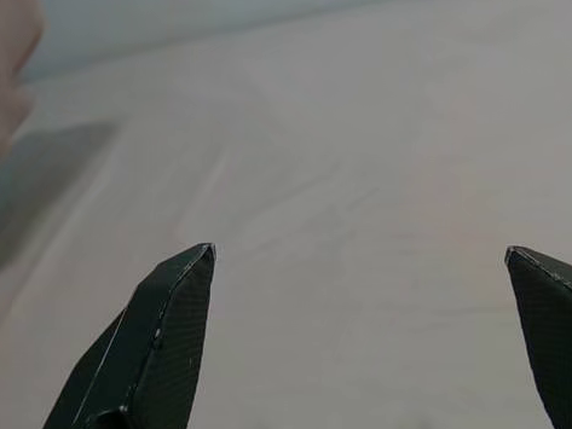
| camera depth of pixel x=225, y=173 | 48 cm |
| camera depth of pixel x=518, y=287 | 11 cm |
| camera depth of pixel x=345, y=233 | 35 cm |
